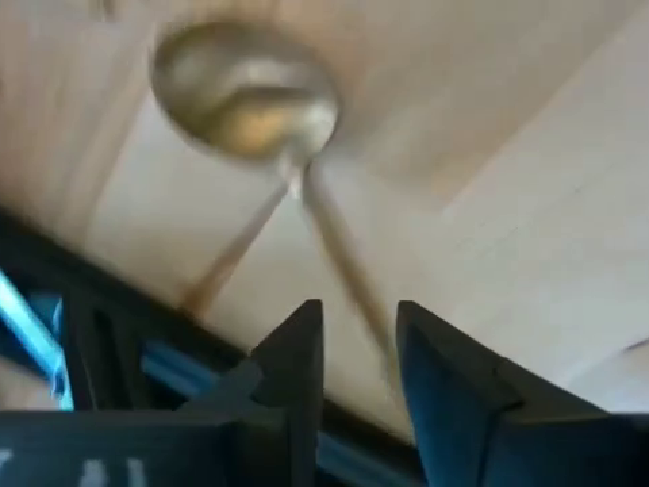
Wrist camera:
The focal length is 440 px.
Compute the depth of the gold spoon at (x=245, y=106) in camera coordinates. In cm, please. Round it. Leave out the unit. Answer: 15
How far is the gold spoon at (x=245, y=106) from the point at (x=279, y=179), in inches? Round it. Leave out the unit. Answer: 1
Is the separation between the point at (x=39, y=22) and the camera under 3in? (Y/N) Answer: N.
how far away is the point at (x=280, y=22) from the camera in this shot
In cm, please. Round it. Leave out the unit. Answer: 13
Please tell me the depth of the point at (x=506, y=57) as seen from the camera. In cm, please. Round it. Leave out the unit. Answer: 13
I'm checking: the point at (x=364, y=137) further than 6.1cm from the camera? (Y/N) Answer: Y.
